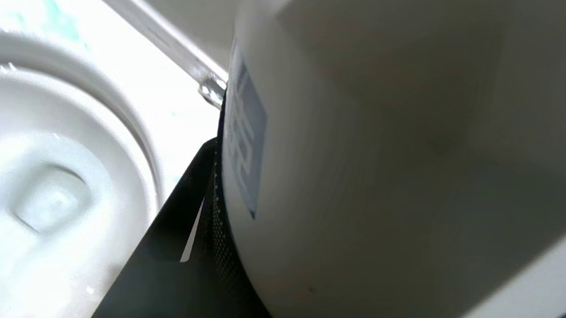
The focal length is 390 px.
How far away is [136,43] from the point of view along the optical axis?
1.154ft

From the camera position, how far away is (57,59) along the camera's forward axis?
34.3 centimetres

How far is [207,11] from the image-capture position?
284 millimetres

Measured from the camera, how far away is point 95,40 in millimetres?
341

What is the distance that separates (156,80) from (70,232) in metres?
0.21

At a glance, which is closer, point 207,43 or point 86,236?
point 207,43

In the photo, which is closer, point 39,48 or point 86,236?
point 39,48

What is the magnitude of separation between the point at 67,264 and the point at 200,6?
318 mm

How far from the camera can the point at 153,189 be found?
0.35 meters

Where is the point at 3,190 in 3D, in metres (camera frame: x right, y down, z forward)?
(-0.294, 0.033, 0.401)

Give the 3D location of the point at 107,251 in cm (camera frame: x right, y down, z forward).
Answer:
(-19.5, 10.3, 42.6)

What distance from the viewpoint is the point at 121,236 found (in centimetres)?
42.4

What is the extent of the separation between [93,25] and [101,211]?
0.20m

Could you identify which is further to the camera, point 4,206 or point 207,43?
point 4,206

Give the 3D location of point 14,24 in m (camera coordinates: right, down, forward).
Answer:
(-0.223, -0.112, 0.321)

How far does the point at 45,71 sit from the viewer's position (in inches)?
13.97

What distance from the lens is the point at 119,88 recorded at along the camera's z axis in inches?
13.49

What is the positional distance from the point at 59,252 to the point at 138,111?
0.20 meters

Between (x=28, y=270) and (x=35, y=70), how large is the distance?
0.692 ft

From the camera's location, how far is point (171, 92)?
0.35m

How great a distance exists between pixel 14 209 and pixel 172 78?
0.23 metres
